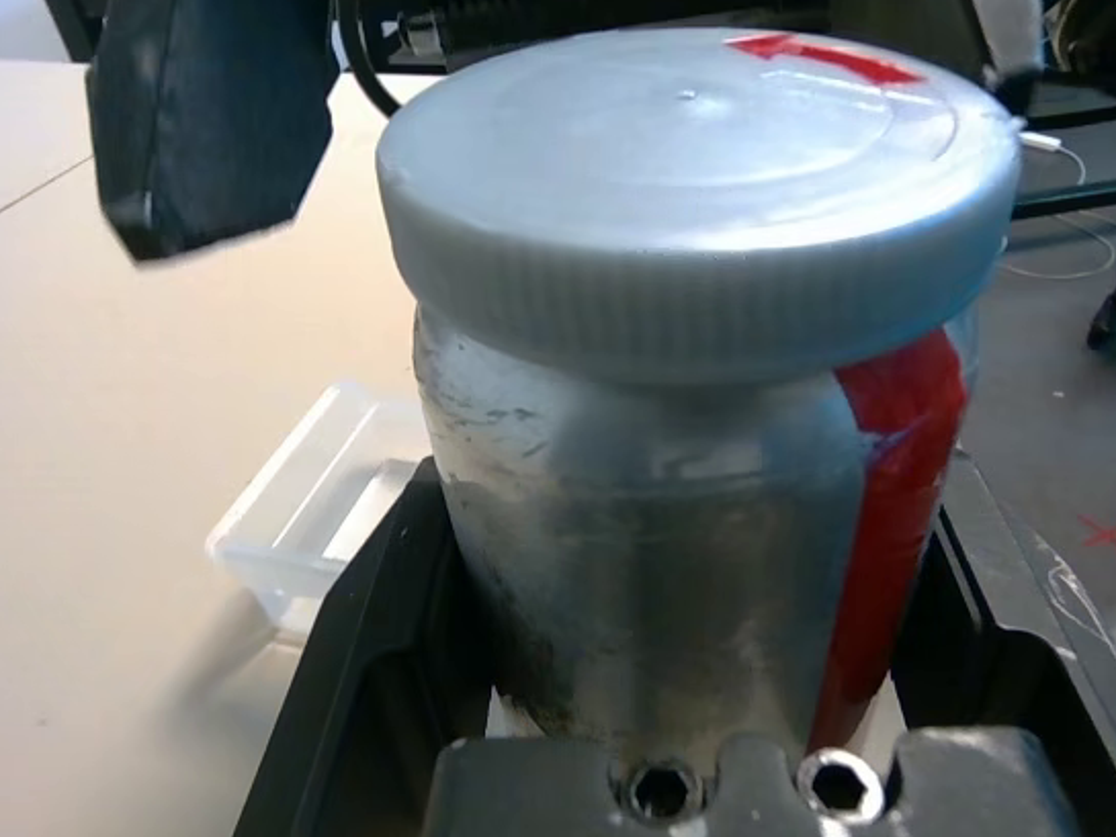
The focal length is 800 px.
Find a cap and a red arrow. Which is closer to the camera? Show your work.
Cap: pixel (629, 205), depth ≈ 6.5 cm
Red arrow: pixel (766, 46), depth ≈ 9.5 cm
Depths: 6.5 < 9.5
Closer to the camera: cap
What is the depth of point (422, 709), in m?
0.089
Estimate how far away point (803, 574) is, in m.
0.080
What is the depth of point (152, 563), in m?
0.290
